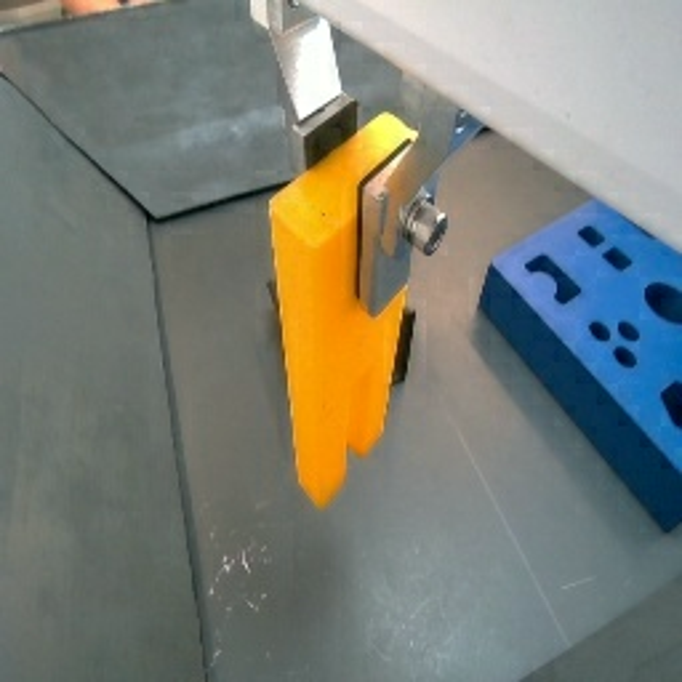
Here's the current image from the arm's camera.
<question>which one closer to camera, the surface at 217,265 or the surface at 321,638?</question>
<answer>The surface at 321,638</answer>
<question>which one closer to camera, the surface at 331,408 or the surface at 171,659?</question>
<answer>The surface at 331,408</answer>
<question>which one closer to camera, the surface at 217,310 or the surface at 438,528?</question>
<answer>The surface at 438,528</answer>
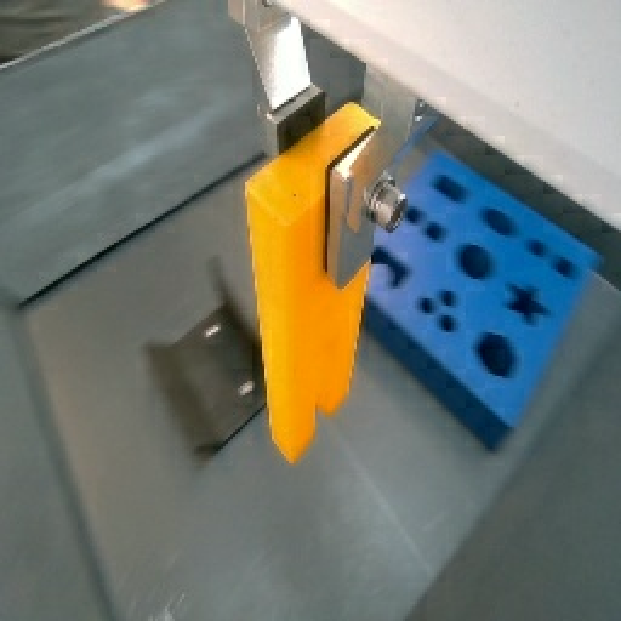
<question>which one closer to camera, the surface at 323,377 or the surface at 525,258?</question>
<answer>The surface at 323,377</answer>
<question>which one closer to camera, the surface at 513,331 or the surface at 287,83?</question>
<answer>The surface at 287,83</answer>
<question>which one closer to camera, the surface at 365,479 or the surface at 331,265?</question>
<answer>The surface at 331,265</answer>
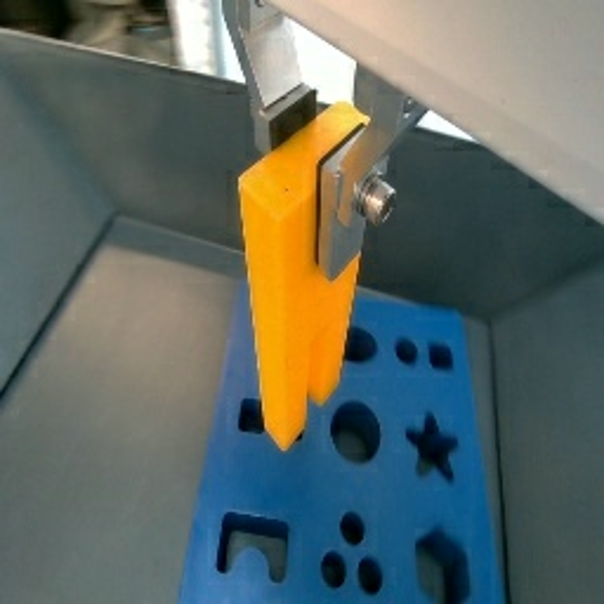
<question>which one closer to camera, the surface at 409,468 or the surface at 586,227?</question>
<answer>The surface at 409,468</answer>
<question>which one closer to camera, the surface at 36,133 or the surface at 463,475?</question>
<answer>The surface at 463,475</answer>
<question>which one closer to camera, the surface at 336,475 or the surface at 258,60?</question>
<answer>The surface at 258,60</answer>
